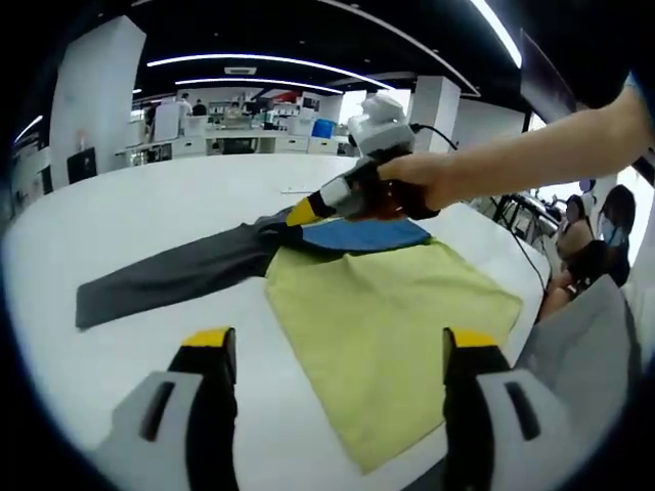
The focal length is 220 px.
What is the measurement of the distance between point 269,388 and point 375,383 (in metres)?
0.092

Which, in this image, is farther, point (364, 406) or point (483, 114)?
point (483, 114)

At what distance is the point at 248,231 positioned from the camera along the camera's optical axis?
339 millimetres

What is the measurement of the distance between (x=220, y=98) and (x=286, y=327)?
23.837ft

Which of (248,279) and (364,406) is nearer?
(364,406)

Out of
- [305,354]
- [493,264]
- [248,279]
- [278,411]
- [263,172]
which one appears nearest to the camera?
[278,411]

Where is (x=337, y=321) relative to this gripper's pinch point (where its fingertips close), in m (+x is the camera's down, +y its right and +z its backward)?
(0.036, 0.002, -0.093)

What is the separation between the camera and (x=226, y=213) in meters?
0.392

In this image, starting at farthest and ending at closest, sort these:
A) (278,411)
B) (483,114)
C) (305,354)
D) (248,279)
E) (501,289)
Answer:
(483,114)
(501,289)
(248,279)
(305,354)
(278,411)

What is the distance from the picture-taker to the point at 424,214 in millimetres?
251

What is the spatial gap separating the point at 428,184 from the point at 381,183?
5.4 cm

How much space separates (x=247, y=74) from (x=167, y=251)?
6950mm

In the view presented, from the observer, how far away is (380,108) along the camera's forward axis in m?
0.213

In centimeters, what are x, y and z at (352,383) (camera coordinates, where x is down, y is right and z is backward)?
(12.5, 1.3, -15.9)

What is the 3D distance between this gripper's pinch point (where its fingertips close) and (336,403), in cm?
8.5

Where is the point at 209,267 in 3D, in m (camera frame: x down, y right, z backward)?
(0.035, -0.167, -0.245)

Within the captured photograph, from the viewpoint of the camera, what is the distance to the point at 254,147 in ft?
9.844

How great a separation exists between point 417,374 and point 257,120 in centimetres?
618.8

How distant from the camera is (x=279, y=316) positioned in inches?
8.38

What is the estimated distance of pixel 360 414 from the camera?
132mm

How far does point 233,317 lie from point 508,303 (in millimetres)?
413

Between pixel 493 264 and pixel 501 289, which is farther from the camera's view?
pixel 493 264

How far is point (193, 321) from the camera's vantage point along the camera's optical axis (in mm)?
177

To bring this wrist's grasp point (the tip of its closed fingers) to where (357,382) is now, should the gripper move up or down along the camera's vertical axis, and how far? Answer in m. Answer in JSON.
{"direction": "down", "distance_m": 0.074}

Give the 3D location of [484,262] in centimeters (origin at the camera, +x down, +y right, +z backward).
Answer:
(4.8, 32.4, -39.3)

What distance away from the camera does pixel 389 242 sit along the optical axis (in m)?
0.381

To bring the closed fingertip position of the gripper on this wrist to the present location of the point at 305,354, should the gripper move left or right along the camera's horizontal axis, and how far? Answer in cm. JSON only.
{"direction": "left", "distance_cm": 2.7}
